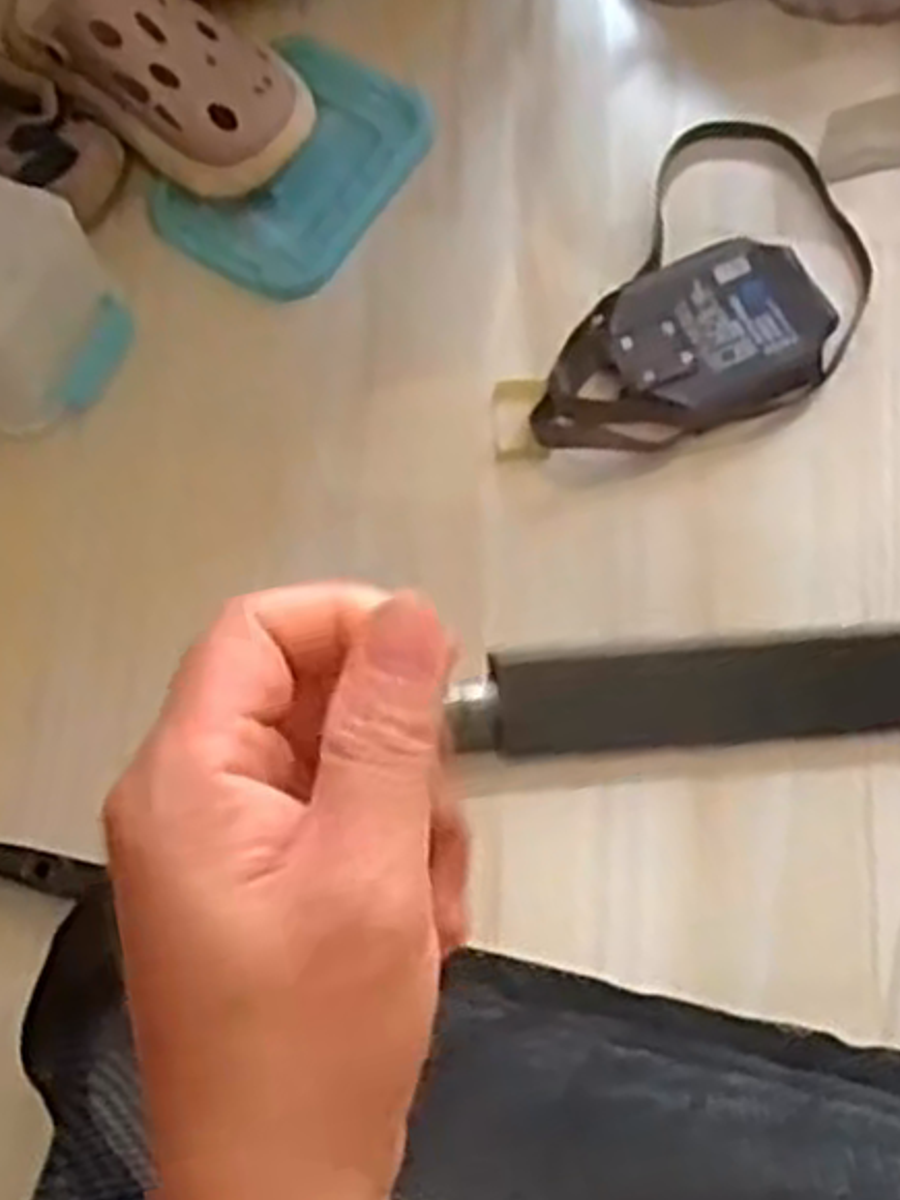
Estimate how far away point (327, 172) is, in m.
0.930
